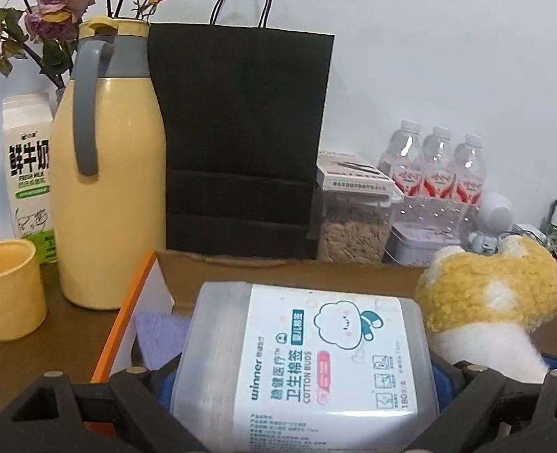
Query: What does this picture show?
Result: A gripper holds a container of cotton buds in front of a table with a yellow jug, a black paper bag, water bottles, a plush toy and other items.
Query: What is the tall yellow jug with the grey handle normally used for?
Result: Keeping drinks hot and pouring them
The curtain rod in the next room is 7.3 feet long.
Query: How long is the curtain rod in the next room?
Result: 7.3 feet
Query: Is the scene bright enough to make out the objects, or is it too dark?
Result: Bright enough
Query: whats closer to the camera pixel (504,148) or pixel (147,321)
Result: pixel (147,321)
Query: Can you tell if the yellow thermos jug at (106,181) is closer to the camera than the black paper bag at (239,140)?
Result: yes
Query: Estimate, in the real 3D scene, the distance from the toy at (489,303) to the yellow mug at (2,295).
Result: 40.0 centimetres
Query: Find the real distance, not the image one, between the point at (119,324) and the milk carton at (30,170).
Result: 29.5 centimetres
